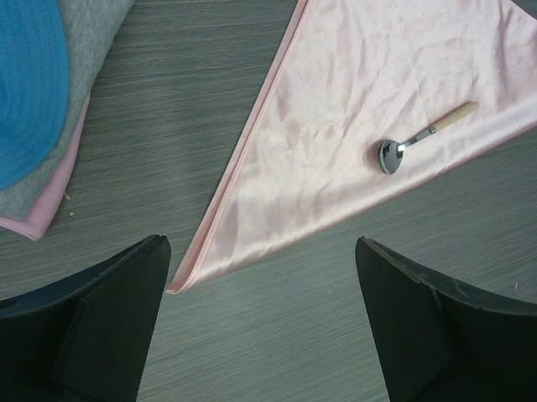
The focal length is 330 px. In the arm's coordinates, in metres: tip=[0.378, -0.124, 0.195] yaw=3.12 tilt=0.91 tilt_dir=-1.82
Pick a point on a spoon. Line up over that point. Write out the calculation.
Spoon: pixel (390, 151)
Going straight down, the gripper lands at: (211, 220)
Error right in the picture ≈ 0.200 m
Error up in the picture ≈ 0.077 m
Picture right, in the arm's axes = (cos(yaw), sin(yaw)) = (cos(3.12), sin(3.12)) = (-1.000, 0.022)
Picture up, in the arm's axes = (-sin(yaw), cos(yaw)) = (-0.022, -1.000)
Move = error right · picture right + error up · picture up = 0.200 · (-1.000, 0.022) + 0.077 · (-0.022, -1.000) = (-0.202, -0.073) m
Target = tip + move = (0.378, -0.124) + (-0.202, -0.073) = (0.176, -0.197) m
Length of the move = √((-0.202)² + (-0.073)²) = 0.215 m
Lined up already (within 0.02 m)? 0.215 ≥ 0.02, so no
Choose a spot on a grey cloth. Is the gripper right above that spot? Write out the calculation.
Grey cloth: pixel (92, 21)
Going straight down, the gripper lands at: (211, 220)
Error right in the picture ≈ -0.095 m
Error up in the picture ≈ 0.152 m
Picture right, in the arm's axes = (cos(yaw), sin(yaw)) = (cos(3.12), sin(3.12)) = (-1.000, 0.022)
Picture up, in the arm's axes = (-sin(yaw), cos(yaw)) = (-0.022, -1.000)
Move = error right · picture right + error up · picture up = -0.095 · (-1.000, 0.022) + 0.152 · (-0.022, -1.000) = (0.092, -0.154) m
Target = tip + move = (0.378, -0.124) + (0.092, -0.154) = (0.470, -0.278) m
Length of the move = √(0.092² + (-0.154)²) = 0.179 m
Lined up (within 0.02 m)? 0.179 ≥ 0.02, so no
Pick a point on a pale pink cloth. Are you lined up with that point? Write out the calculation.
Pale pink cloth: pixel (366, 71)
Going straight down, the gripper lands at: (211, 220)
Error right in the picture ≈ 0.168 m
Error up in the picture ≈ 0.164 m
Picture right, in the arm's axes = (cos(yaw), sin(yaw)) = (cos(3.12), sin(3.12)) = (-1.000, 0.022)
Picture up, in the arm's axes = (-sin(yaw), cos(yaw)) = (-0.022, -1.000)
Move = error right · picture right + error up · picture up = 0.168 · (-1.000, 0.022) + 0.164 · (-0.022, -1.000) = (-0.172, -0.160) m
Target = tip + move = (0.378, -0.124) + (-0.172, -0.160) = (0.206, -0.284) m
Length of the move = √((-0.172)² + (-0.160)²) = 0.235 m
Lined up (within 0.02 m)? 0.235 ≥ 0.02, so no
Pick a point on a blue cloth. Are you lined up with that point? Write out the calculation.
Blue cloth: pixel (34, 59)
Going straight down, the gripper lands at: (211, 220)
Error right in the picture ≈ -0.132 m
Error up in the picture ≈ 0.119 m
Picture right, in the arm's axes = (cos(yaw), sin(yaw)) = (cos(3.12), sin(3.12)) = (-1.000, 0.022)
Picture up, in the arm's axes = (-sin(yaw), cos(yaw)) = (-0.022, -1.000)
Move = error right · picture right + error up · picture up = -0.132 · (-1.000, 0.022) + 0.119 · (-0.022, -1.000) = (0.129, -0.122) m
Target = tip + move = (0.378, -0.124) + (0.129, -0.122) = (0.507, -0.246) m
Length of the move = √(0.129² + (-0.122)²) = 0.178 m
Lined up (within 0.02 m)? 0.178 ≥ 0.02, so no
